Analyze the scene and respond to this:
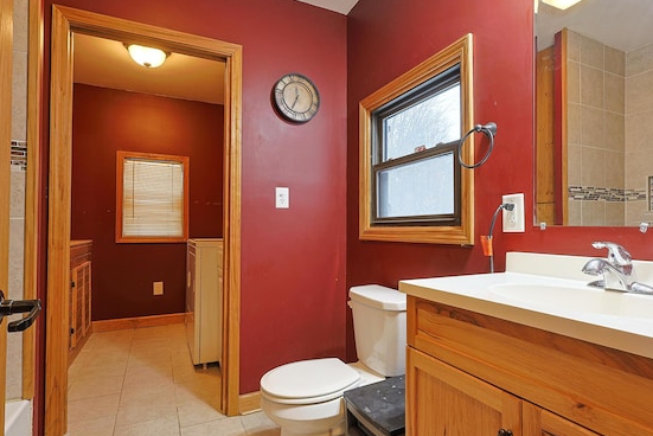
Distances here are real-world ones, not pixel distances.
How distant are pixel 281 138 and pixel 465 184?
1.20 metres

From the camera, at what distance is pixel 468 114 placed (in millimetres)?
1395

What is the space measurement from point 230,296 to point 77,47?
2.49m

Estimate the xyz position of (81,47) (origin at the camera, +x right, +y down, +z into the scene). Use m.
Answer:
(-1.96, -1.36, 2.95)

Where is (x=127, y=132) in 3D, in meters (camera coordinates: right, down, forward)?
(-2.06, -0.89, 3.80)

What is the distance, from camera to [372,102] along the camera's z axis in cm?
205

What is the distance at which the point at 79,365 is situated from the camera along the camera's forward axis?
274 centimetres

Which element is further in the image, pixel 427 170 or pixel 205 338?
pixel 205 338

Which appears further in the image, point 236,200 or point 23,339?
point 236,200

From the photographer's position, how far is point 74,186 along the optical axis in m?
3.62

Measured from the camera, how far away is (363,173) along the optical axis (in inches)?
84.7

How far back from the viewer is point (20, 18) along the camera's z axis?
4.40 ft

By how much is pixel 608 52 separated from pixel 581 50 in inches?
3.7

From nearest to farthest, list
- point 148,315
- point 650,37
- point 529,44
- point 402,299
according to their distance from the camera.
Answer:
point 650,37, point 529,44, point 402,299, point 148,315

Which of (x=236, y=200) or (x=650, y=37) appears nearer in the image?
(x=650, y=37)

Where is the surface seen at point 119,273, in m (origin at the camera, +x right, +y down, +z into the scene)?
(-2.12, 0.57, 3.75)

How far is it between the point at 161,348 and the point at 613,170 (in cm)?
337

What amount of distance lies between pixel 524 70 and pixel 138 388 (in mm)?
2771

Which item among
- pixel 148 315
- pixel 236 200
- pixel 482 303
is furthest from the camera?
pixel 148 315

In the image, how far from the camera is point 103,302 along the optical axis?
3666mm

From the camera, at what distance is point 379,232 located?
1982mm

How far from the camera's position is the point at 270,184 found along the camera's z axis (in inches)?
85.2

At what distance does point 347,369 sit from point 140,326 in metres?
3.05
